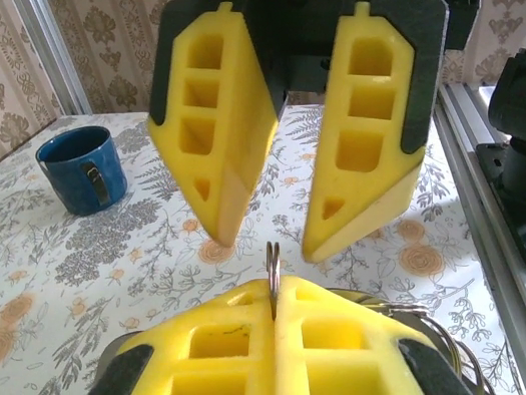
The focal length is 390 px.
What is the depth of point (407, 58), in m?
0.096
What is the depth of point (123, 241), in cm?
44.5
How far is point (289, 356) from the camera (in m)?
0.060
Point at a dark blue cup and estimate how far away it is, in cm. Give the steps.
Position in the image: (80, 164)
Edges: (51, 183), (118, 158)
Size in pixels = sqrt((118 - 51)^2 + (183 - 158)^2) = 72 px
Real size ≈ 8.2 cm
Depth = focal length * real size / size in pixels = 390 * 8.2 / 72 = 44.4 cm
